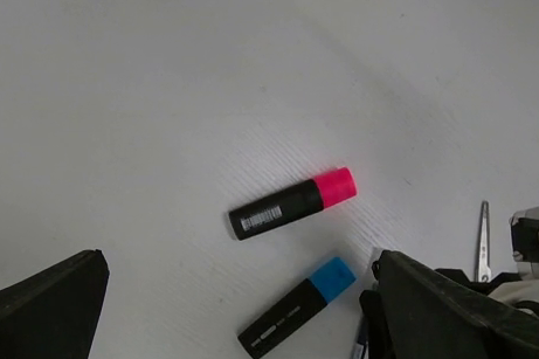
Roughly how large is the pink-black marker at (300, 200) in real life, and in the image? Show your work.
Physical span ≈ 10.4 cm
Edges: (233, 227), (353, 180)
Span in pixels = √((353 - 233)² + (227 - 180)²) = 129 px
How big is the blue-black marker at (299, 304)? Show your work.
Physical span ≈ 10.3 cm
Edges: (245, 349), (346, 266)
Span in pixels = √((346 - 245)² + (349 - 266)²) = 131 px
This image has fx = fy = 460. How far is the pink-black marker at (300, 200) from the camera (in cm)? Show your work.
Depth = focal length · physical span / span in pixels = 460 · 10.4 / 129 = 37.1 cm
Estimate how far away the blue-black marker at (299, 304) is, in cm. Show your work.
Depth = focal length · physical span / span in pixels = 460 · 10.3 / 131 = 36.2 cm
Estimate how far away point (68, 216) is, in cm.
32.5
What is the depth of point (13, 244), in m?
0.32
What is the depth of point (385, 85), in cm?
39.6
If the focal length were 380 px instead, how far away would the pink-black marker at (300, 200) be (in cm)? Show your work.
Depth = focal length · physical span / span in pixels = 380 · 10.4 / 129 = 30.6 cm
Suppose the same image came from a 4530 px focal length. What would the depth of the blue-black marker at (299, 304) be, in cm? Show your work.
Depth = focal length · physical span / span in pixels = 4530 · 10.3 / 131 = 356.2 cm
